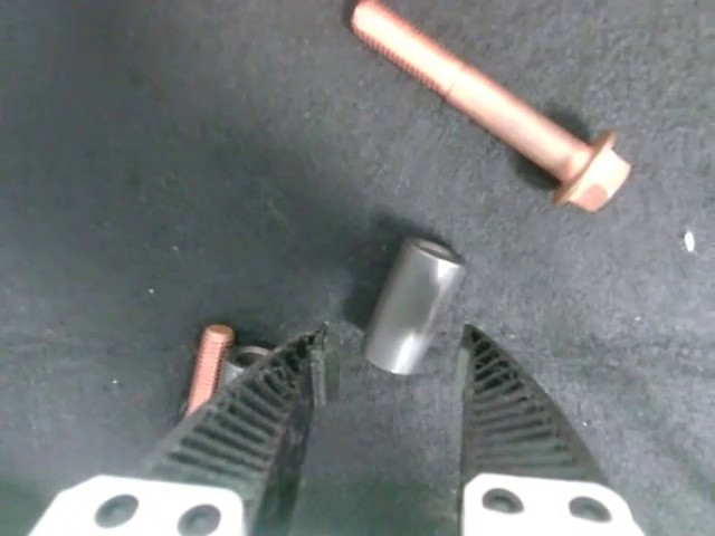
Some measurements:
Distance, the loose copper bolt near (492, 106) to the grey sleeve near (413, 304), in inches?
About 2.1 in, straight-line.
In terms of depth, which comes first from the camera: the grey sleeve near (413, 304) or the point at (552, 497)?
Pretty sure it's the point at (552, 497).
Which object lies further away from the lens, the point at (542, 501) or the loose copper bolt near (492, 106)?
That would be the loose copper bolt near (492, 106).
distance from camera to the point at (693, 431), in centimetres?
13.6 cm, roughly.
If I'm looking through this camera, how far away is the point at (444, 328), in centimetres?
Estimated at 14.2 cm.
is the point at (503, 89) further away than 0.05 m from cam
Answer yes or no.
Yes.
